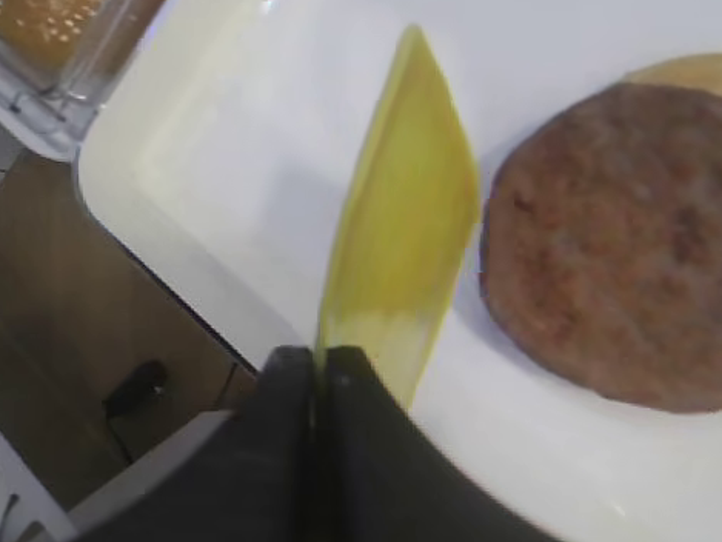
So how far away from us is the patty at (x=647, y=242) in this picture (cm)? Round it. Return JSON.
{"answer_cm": 21}

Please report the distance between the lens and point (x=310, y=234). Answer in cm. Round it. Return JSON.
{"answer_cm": 28}

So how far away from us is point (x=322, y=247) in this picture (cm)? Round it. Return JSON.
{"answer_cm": 28}

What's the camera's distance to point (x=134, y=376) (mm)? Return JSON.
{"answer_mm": 1223}

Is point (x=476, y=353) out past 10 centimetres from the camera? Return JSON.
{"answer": true}

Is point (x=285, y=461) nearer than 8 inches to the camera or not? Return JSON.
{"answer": true}

